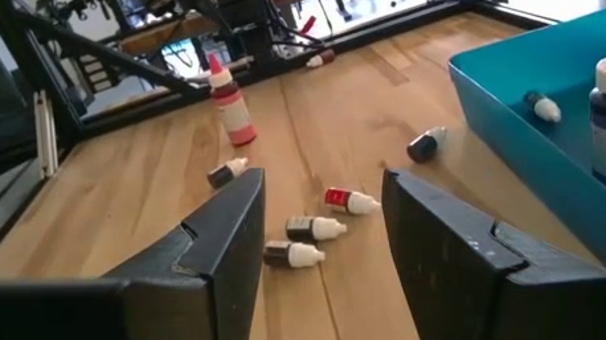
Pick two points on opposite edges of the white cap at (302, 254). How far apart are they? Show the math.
True span ≈ 2.7 cm
Edge pixels: (289, 254), (324, 254)
Span in the image = 324 − 289 = 35 px
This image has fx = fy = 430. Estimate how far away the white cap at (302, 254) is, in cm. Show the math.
Depth = focal length × true span ÷ span in the image = 430 × 2.7 ÷ 35 = 33.2 cm
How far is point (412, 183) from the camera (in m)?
0.094
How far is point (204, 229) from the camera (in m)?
0.073
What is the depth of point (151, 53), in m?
1.824
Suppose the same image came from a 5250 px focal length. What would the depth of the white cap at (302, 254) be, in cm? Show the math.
Depth = focal length × true span ÷ span in the image = 5250 × 2.7 ÷ 35 = 405.0 cm
